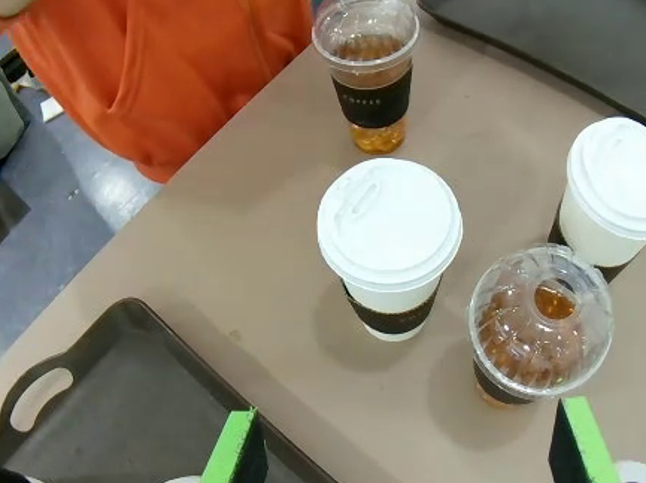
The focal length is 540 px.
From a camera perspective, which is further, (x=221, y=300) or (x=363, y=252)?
(x=221, y=300)

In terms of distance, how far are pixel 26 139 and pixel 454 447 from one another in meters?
2.050

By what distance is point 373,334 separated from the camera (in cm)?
46.9

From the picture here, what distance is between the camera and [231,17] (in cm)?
58.2

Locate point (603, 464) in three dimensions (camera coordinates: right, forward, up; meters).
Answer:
(0.062, 0.100, -0.048)

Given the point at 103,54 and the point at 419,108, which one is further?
the point at 419,108

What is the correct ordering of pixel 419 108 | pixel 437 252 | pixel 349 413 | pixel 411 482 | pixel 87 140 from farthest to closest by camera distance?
pixel 87 140 → pixel 419 108 → pixel 349 413 → pixel 411 482 → pixel 437 252

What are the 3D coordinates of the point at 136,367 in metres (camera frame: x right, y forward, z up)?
(-0.175, 0.480, -0.119)

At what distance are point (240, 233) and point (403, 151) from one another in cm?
18.7

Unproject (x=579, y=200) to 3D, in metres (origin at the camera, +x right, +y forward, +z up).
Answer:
(0.168, 0.326, 0.027)

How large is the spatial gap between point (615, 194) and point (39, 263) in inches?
68.14

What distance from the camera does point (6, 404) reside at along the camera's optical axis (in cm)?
44.5

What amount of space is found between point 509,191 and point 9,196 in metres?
1.855

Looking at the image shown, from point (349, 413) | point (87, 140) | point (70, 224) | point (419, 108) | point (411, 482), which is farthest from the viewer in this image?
point (87, 140)

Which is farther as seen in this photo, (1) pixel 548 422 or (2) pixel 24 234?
(2) pixel 24 234

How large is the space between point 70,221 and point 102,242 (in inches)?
6.70

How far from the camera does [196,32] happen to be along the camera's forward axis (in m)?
0.562

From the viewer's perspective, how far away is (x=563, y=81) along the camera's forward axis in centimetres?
56.7

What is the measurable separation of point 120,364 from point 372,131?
333mm

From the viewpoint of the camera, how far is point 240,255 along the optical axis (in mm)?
521

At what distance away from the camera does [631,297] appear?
0.446 m

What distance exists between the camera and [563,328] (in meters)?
0.285

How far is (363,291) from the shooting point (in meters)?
0.349
